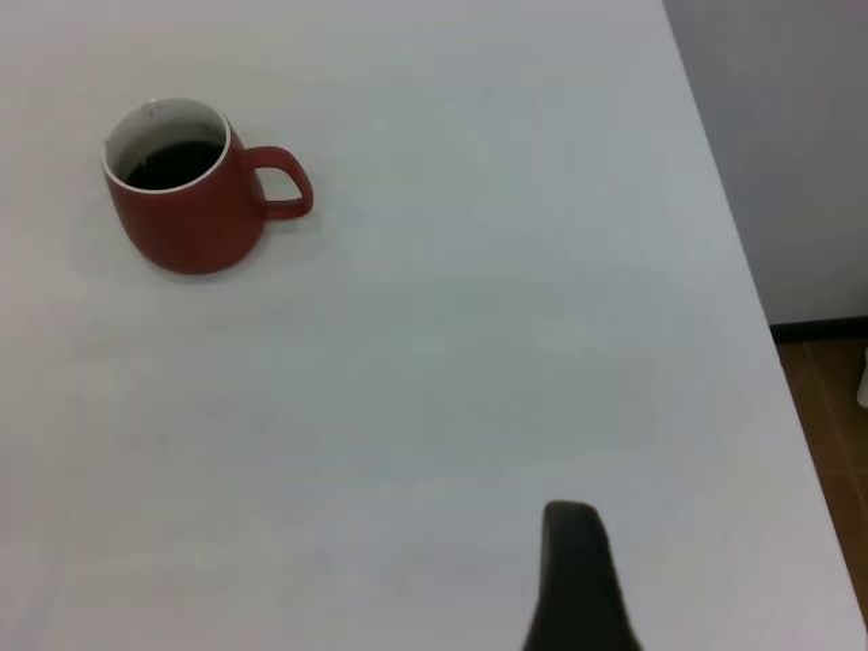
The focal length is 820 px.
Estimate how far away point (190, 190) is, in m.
0.497
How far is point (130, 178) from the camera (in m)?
0.534
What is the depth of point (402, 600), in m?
0.460
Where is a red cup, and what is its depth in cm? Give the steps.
Location: (197, 227)
Opposite edges: (125, 228), (243, 145)
Apparent size = √((243 − 125)² + (228 − 145)²) = 144 px
Actual size ≈ 9.3 cm
Depth = focal length × actual size / apparent size = 820 × 9.3 / 144 = 53.0 cm
